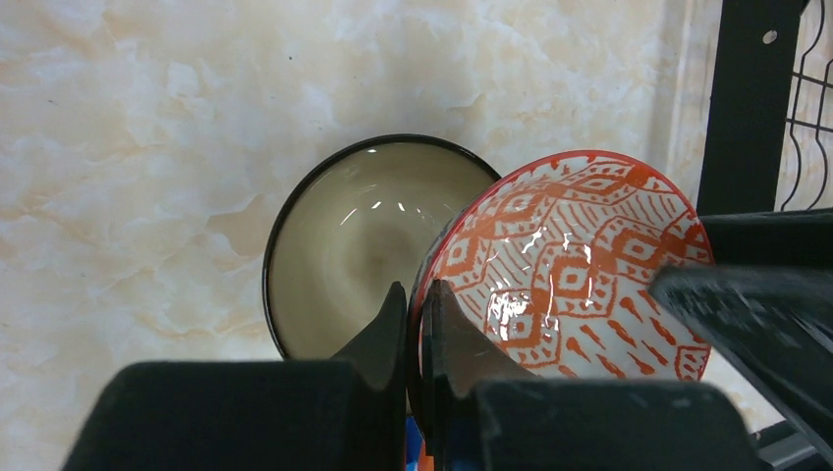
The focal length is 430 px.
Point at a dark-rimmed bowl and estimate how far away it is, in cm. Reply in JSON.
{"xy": [344, 245], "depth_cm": 24.3}
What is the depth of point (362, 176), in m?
0.204
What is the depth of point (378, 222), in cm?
24.8
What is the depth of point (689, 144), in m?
0.342
